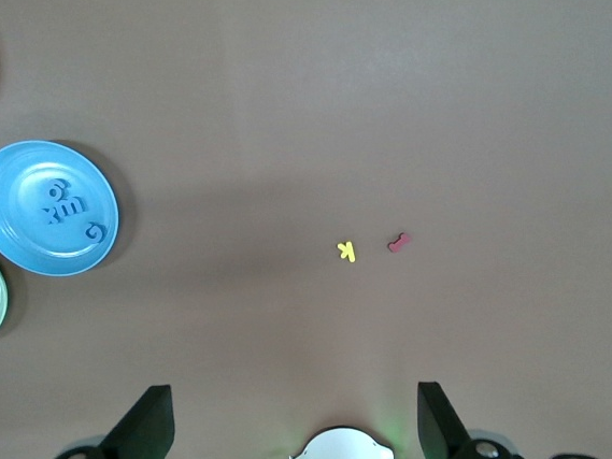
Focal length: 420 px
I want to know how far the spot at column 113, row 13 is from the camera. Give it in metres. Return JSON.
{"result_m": 0.562}
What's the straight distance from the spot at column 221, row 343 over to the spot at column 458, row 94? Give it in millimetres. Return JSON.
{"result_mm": 534}
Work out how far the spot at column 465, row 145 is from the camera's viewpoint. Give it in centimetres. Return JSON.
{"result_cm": 60.4}
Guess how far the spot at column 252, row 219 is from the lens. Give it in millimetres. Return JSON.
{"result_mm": 636}
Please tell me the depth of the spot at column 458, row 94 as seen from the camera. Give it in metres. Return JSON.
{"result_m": 0.585}
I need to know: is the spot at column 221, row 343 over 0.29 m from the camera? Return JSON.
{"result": true}
